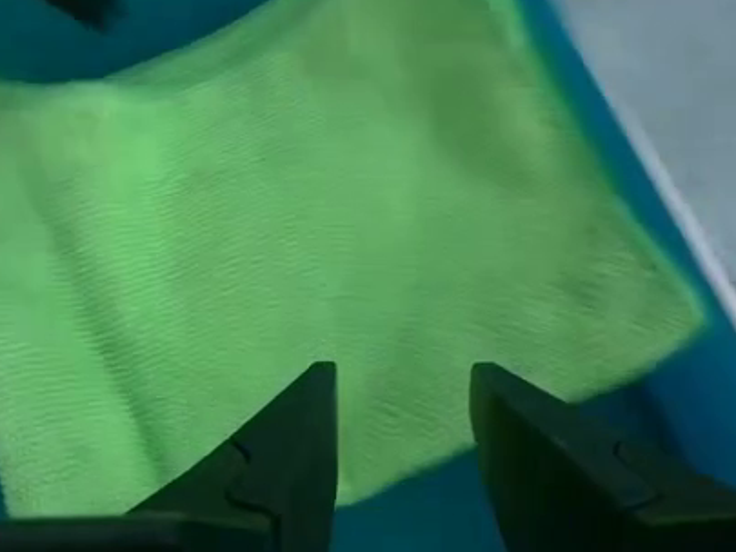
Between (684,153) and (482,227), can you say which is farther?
(684,153)

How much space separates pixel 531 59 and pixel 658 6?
4.47 inches

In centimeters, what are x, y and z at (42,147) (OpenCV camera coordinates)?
(-9.5, -3.7, 17.2)

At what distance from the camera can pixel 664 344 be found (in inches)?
5.47

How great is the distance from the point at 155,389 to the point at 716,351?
0.146m

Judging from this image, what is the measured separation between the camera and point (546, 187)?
158 mm

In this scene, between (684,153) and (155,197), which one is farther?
(684,153)

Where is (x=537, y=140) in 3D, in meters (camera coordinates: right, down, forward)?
(0.045, -0.036, 0.160)

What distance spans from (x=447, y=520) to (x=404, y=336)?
72mm

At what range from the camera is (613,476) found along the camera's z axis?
0.066 metres

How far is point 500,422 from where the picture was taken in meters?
0.091

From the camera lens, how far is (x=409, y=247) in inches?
6.52

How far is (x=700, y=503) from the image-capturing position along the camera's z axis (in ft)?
0.200

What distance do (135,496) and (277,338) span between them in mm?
54

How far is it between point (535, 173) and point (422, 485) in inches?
4.13

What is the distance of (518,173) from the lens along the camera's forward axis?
0.527ft

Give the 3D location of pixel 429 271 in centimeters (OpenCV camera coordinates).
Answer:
(1.7, -0.1, 16.3)

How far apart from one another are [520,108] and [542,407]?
0.101m

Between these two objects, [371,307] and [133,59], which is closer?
[371,307]

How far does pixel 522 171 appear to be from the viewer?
6.32 inches

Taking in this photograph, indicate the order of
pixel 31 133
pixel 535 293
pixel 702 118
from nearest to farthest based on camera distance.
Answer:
pixel 535 293 → pixel 31 133 → pixel 702 118

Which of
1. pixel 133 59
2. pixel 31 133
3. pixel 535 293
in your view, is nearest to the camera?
pixel 535 293

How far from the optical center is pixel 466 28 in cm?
16.5
